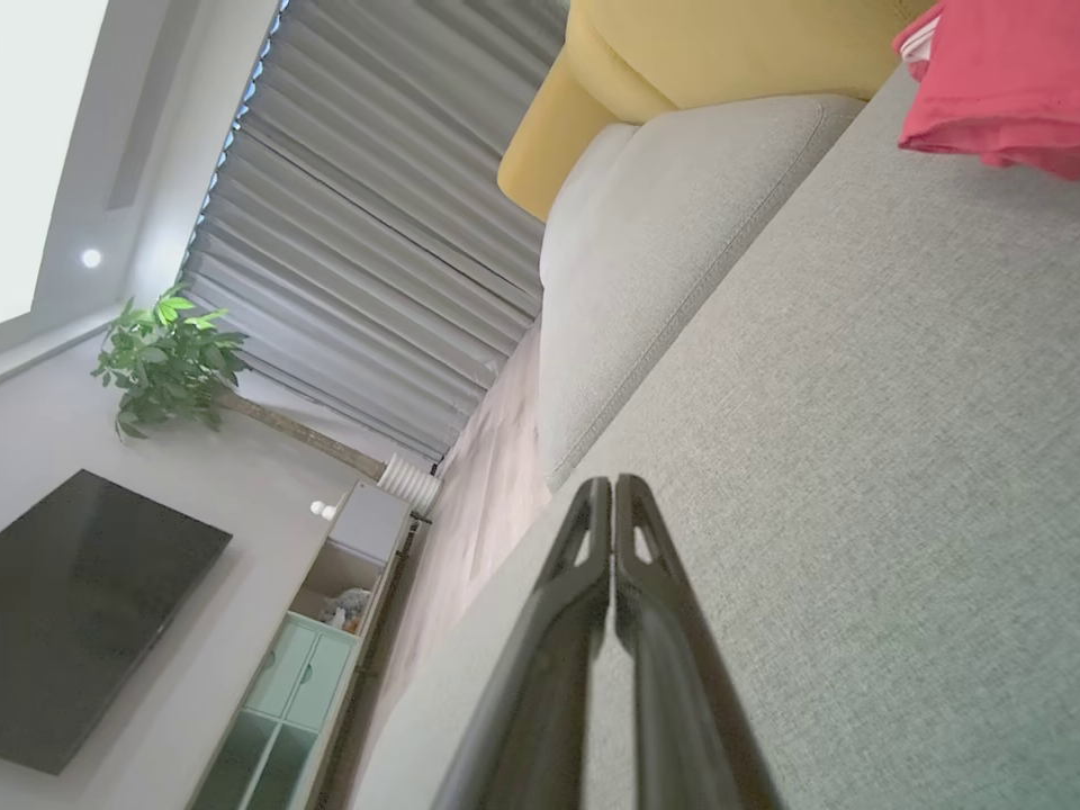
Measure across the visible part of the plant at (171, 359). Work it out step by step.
Real size: about 82.0 cm
Edges: (134, 438), (197, 306)
Size in the image = sqrt((197 - 134)^2 + (438 - 306)^2) = 146 px
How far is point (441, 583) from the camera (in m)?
2.360
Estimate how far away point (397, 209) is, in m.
3.424
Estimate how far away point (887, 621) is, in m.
0.170
